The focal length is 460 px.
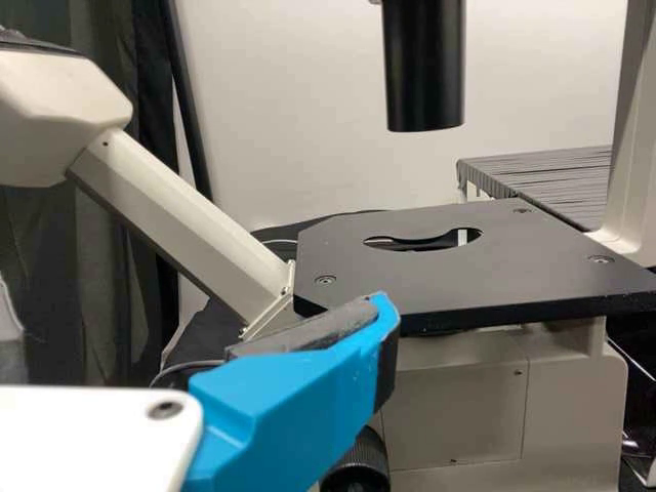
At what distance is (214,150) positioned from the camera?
1114 mm

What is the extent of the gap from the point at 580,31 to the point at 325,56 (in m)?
0.564

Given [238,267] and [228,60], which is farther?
[228,60]

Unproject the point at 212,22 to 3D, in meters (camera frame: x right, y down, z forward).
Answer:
(-0.248, -0.489, 1.030)

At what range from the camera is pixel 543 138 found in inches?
42.95

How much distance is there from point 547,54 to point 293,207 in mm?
674

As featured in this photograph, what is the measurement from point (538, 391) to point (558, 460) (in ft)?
0.153

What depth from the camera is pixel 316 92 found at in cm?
106.6

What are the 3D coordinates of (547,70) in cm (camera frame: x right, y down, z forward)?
(50.2, -38.7, 104.4)

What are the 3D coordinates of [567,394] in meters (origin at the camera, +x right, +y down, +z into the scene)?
(0.130, 0.081, 0.249)

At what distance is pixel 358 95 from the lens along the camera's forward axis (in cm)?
106.6

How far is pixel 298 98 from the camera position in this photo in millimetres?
1071

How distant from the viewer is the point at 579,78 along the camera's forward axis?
1049 mm

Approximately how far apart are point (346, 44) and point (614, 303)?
0.960 metres

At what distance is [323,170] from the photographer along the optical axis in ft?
3.676

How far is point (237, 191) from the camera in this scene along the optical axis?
114.3 centimetres

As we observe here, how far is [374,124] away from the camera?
1.086 m

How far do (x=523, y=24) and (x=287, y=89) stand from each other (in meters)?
0.538

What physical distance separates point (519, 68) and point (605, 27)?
0.199 meters

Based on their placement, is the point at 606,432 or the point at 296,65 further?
the point at 296,65
